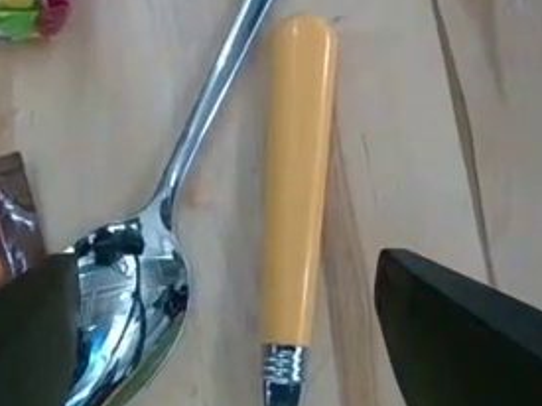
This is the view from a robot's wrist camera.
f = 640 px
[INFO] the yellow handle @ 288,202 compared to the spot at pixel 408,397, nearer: The spot at pixel 408,397.
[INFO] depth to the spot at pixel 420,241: 18.6cm.
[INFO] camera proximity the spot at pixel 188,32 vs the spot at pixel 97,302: The spot at pixel 97,302.
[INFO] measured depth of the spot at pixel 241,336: 17.8cm.
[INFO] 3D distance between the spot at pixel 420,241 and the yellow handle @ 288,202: 3.8cm.
